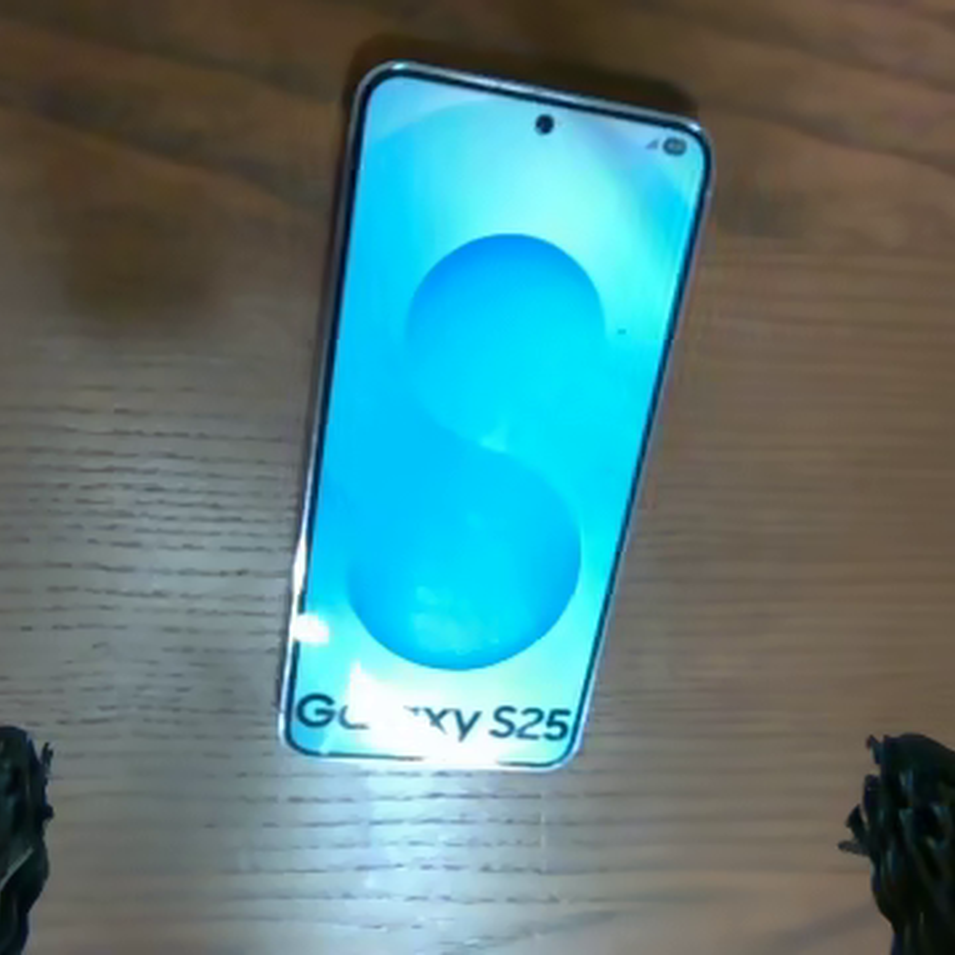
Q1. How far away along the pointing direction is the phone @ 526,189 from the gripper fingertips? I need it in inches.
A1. 3.9 inches

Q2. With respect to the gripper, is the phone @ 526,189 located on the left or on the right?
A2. right

